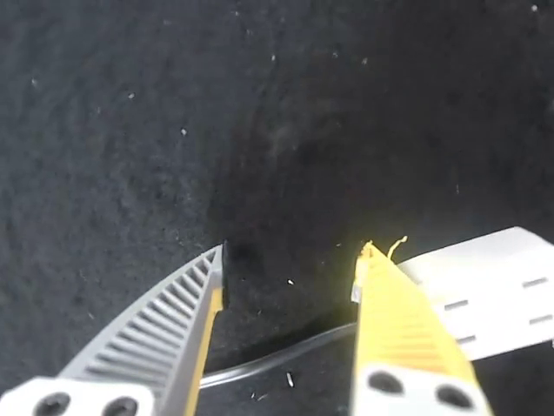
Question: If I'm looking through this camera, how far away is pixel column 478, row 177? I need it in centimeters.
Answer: 12.6

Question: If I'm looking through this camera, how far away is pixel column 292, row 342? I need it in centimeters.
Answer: 13.7

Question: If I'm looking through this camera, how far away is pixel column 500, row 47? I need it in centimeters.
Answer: 11.8

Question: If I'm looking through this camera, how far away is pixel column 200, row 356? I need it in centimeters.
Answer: 9.4

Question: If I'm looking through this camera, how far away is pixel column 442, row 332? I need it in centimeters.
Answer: 8.5

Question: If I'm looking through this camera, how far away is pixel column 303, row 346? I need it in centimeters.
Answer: 13.7

